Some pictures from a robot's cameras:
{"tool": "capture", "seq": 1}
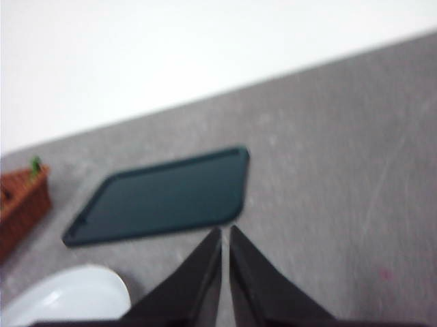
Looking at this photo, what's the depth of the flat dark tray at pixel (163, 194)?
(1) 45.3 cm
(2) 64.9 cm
(1) 45.3 cm

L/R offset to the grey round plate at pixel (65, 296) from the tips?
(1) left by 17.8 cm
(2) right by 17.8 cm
(1) left by 17.8 cm

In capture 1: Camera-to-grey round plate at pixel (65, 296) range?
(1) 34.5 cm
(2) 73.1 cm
(1) 34.5 cm

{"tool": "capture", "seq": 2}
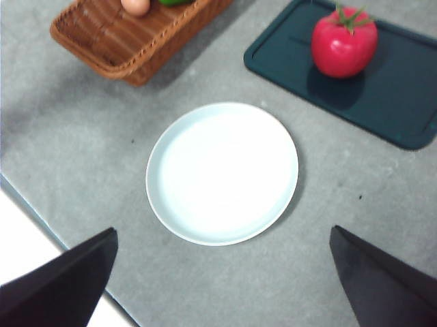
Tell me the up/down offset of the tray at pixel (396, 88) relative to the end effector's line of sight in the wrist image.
up by 1.8 cm

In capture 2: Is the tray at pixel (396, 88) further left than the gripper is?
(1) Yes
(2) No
(2) No

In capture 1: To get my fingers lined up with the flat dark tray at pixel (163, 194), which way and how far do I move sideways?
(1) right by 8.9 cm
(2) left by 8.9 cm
(2) left by 8.9 cm

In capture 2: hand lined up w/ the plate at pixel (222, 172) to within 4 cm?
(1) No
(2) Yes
(1) No

